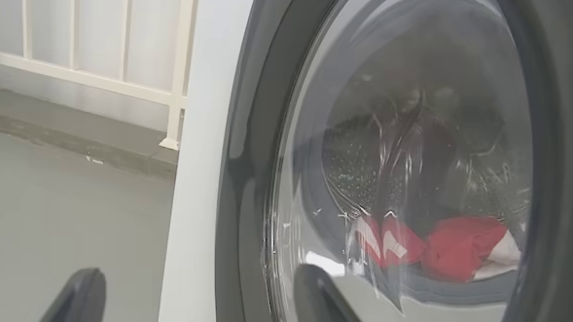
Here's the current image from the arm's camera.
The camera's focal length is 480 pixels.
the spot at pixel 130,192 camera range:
1.38 m
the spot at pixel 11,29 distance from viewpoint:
1.59 m
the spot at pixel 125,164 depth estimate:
1.53 m
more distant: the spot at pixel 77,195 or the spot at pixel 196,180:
the spot at pixel 77,195
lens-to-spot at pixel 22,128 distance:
1.57 m
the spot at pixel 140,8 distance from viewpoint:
1.52 m
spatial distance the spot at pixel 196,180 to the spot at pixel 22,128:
1.30 m
